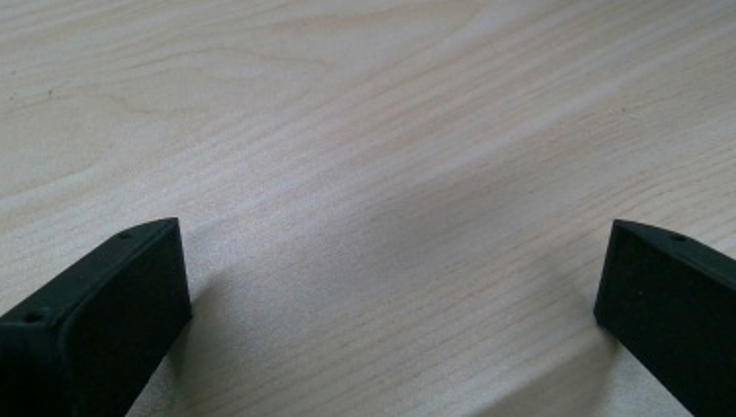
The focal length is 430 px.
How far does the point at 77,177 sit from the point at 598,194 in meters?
0.176

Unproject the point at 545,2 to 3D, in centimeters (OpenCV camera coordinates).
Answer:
(7.8, -9.0, 19.0)

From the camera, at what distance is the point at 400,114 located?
15.7 cm

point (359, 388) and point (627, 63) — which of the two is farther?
point (627, 63)

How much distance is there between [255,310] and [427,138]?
82 millimetres

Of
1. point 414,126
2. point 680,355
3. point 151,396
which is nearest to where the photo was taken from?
point 680,355

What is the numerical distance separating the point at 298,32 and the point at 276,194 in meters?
0.077

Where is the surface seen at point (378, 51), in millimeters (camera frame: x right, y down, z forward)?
(4, -63, 171)

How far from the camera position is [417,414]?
0.111 metres

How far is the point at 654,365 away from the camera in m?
0.084

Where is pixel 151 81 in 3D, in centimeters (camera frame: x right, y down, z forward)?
(-8.3, -4.9, 16.1)

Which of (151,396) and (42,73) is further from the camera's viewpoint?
(42,73)

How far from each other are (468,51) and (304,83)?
2.67 inches

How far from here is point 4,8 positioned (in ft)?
0.582

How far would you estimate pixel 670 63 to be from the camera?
0.174m

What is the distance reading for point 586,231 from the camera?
0.450ft

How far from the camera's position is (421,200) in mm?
140

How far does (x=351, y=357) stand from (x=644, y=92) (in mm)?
148

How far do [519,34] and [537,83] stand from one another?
0.027 meters

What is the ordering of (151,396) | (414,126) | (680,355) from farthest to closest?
(414,126)
(151,396)
(680,355)

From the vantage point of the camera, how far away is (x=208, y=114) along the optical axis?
0.154 metres

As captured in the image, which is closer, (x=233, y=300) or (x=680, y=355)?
(x=680, y=355)

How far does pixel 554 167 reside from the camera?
14.9 centimetres
